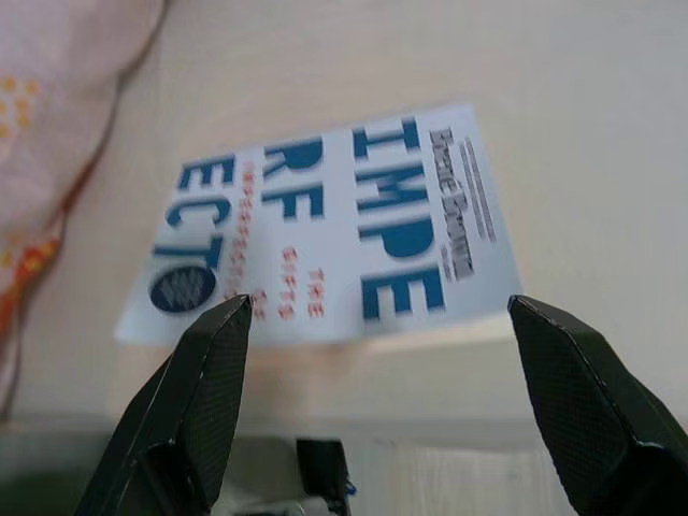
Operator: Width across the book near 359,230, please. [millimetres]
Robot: 132 millimetres.
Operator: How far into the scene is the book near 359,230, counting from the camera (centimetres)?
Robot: 26.2 centimetres.
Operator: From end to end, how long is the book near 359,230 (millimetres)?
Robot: 220 millimetres.
